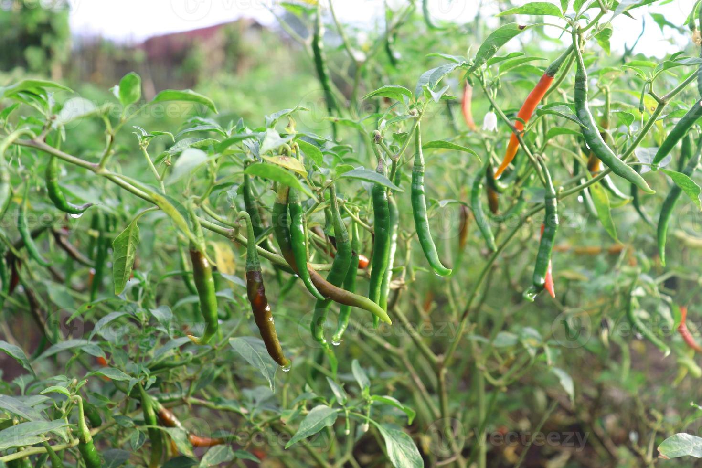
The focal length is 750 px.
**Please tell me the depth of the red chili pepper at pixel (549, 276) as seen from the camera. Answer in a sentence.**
The depth is 509 mm.

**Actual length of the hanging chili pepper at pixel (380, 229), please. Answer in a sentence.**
I'd guess 114 mm.

